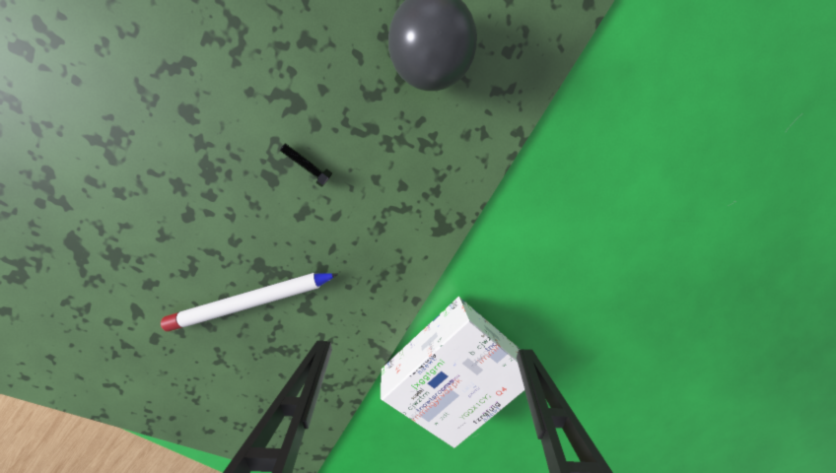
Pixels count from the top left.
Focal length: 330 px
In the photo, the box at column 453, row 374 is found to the right of the gripper.
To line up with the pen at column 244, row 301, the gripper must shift left.
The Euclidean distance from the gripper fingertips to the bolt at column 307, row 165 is 12.6 centimetres.
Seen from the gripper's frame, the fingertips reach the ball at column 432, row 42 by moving 0.2 centimetres right, 9.1 centimetres up and 8.6 centimetres forward.
